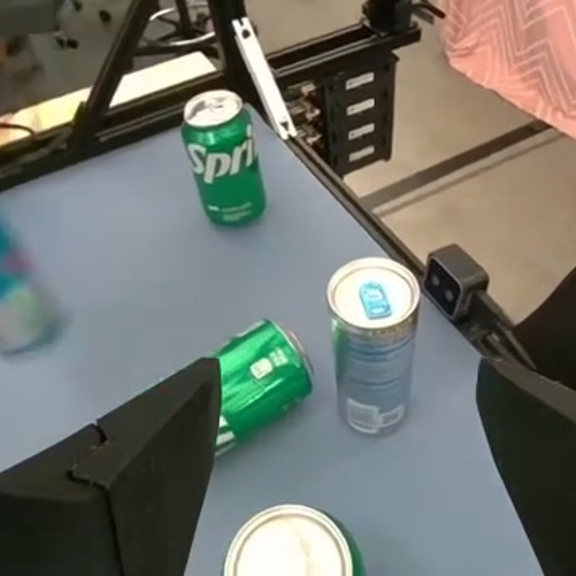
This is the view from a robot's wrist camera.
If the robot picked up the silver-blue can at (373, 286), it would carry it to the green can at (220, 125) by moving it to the left in the frame.
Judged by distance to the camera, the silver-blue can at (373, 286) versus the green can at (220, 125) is closer.
